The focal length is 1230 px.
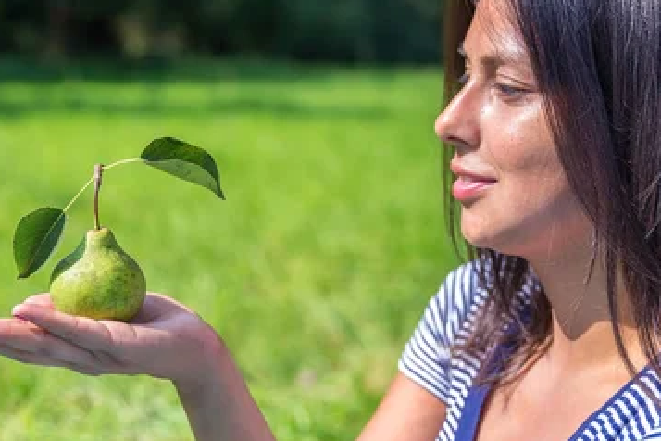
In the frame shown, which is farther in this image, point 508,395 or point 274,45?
point 274,45

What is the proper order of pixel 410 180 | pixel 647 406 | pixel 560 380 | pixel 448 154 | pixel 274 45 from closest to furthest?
pixel 647 406 < pixel 560 380 < pixel 448 154 < pixel 410 180 < pixel 274 45

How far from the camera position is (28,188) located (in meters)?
7.10

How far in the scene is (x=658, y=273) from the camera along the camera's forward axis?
4.82ft

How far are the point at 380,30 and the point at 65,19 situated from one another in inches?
484

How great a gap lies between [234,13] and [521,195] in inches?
1201

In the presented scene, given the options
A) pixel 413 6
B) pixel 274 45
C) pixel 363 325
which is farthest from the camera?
pixel 413 6

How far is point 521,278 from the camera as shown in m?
1.89

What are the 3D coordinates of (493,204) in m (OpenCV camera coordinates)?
(0.20, -0.02, 1.54)

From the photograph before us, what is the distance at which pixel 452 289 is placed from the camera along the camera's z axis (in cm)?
197

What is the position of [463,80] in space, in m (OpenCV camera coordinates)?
(0.20, -0.20, 1.79)

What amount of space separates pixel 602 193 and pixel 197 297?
3.53m

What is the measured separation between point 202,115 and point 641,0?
36.8 ft

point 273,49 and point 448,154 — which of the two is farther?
point 273,49

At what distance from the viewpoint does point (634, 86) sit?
1.45 m

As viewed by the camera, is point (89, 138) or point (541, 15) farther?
point (89, 138)

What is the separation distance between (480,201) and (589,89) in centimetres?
20

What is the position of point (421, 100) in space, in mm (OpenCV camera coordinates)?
(1296, -1706, 17515)

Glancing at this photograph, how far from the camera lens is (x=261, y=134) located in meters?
10.9

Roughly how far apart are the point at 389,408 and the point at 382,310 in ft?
9.80

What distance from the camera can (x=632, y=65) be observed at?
1.44 meters

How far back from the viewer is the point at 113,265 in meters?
1.45

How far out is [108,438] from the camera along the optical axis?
333 centimetres
